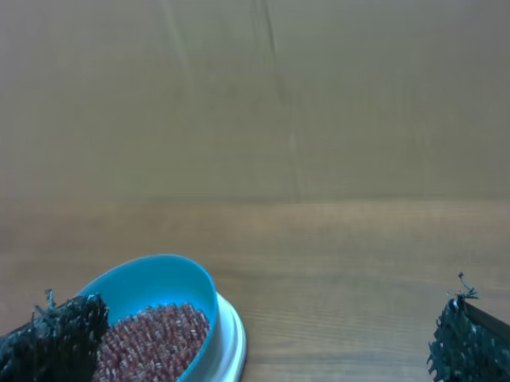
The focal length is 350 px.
Question: find the forward offset of the blue bowl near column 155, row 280 from the fingertips along the approach axis
(Unit: metres) Answer in JSON.
Answer: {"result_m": 0.234}

Question: Where does the blue bowl sit, left or right, with respect to the gripper? Answer in JSON.
Answer: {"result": "left"}

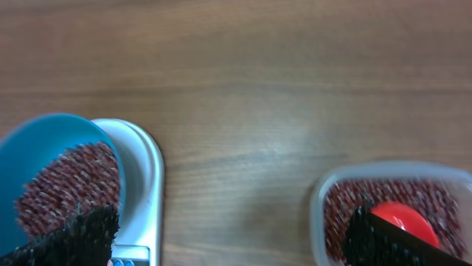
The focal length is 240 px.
Question: find the forward offset of the blue bowl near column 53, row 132 from the fingertips along the approach axis
(Unit: metres) Answer in JSON.
Answer: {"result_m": 0.174}

Question: Where does the orange-red scoop sit, left or right, with respect to the gripper? Answer in JSON.
Answer: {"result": "right"}

